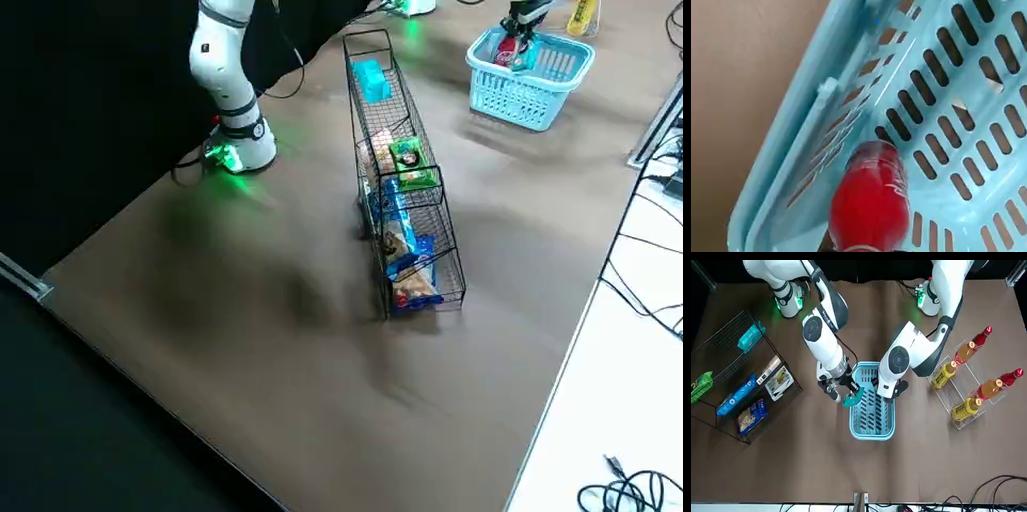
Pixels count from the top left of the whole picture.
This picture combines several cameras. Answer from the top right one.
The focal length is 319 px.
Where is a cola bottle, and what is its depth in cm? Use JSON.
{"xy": [868, 207], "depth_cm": 17.6}
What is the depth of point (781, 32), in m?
0.30
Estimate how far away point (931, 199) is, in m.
0.35
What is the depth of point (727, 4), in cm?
29.3
